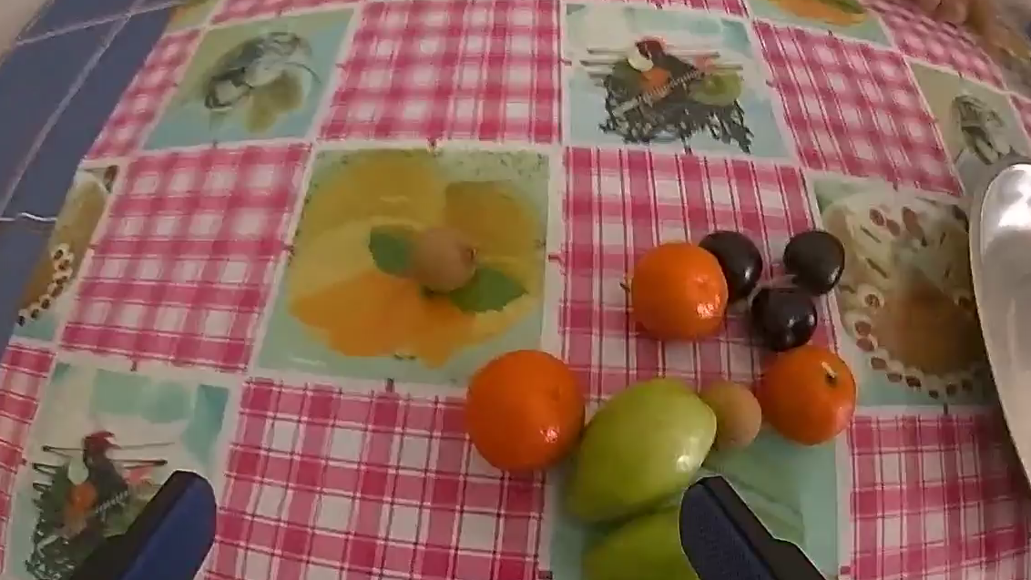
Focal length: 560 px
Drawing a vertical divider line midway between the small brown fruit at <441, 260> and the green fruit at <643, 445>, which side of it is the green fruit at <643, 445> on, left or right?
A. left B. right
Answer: B
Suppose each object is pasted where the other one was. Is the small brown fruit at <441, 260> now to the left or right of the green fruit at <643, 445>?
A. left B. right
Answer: B
